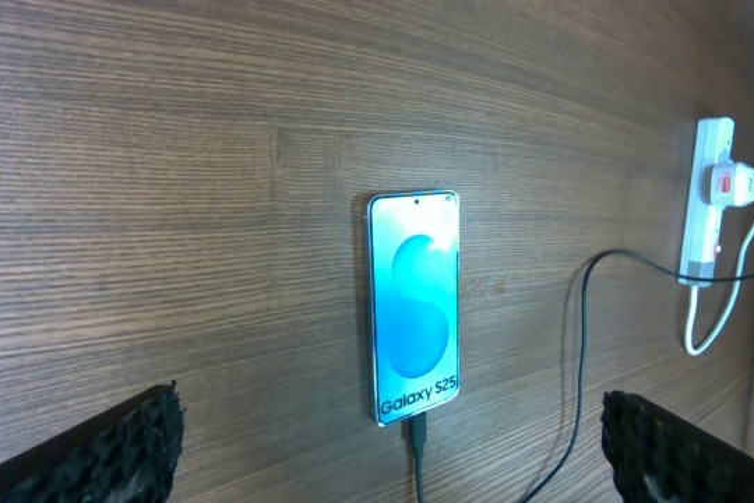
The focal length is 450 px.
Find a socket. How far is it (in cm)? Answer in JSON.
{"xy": [700, 250], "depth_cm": 54.9}
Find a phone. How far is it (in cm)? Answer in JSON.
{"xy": [411, 218], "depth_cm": 27.6}
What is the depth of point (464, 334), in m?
0.331
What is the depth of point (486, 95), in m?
0.316
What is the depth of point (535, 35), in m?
0.340
